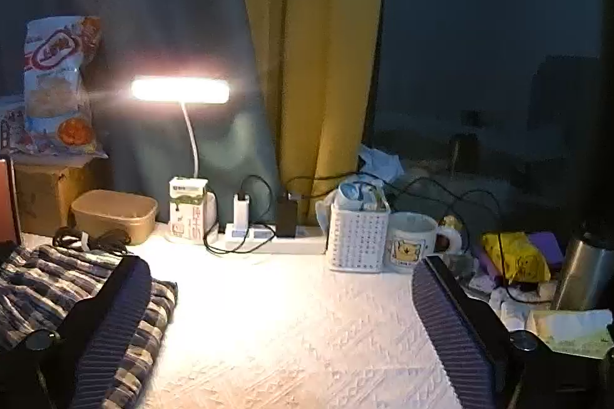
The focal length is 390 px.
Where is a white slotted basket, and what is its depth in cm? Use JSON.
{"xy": [356, 239], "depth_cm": 63.1}
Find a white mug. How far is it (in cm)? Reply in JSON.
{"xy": [412, 233], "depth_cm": 62.5}
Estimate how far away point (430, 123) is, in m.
0.81
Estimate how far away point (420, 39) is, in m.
0.77
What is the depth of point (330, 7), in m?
0.58
